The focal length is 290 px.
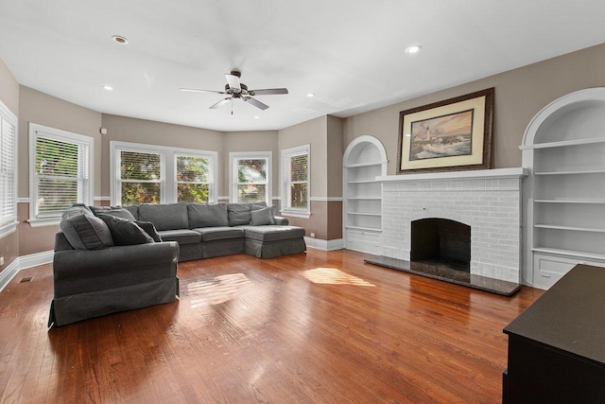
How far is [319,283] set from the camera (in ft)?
12.5

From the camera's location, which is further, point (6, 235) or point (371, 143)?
point (371, 143)

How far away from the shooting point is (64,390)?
5.61 feet

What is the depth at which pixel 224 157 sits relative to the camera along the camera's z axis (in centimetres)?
745

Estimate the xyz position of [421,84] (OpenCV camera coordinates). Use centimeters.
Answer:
(181, -179, 439)

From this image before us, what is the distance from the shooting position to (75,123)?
527 cm

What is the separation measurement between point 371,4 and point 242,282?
3.41m

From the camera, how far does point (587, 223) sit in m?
3.50

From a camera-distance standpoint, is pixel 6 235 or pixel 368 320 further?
pixel 6 235

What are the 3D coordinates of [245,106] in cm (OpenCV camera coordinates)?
(-107, -178, 538)

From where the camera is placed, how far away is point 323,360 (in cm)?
203

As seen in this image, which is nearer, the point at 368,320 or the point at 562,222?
the point at 368,320

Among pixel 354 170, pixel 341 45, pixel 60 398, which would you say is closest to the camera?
pixel 60 398

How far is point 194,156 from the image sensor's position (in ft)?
23.1

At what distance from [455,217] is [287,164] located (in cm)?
403

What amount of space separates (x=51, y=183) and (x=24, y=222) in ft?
2.54

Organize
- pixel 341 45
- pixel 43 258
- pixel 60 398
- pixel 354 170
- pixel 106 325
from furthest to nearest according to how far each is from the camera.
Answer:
pixel 354 170 → pixel 43 258 → pixel 341 45 → pixel 106 325 → pixel 60 398

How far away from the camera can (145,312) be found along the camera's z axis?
285 centimetres

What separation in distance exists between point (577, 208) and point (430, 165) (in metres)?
1.86

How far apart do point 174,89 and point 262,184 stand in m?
3.33

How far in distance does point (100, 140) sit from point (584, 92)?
25.4 ft

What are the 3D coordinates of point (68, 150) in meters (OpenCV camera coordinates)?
(-4.20, -0.92, 5.17)

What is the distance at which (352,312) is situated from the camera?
286 cm
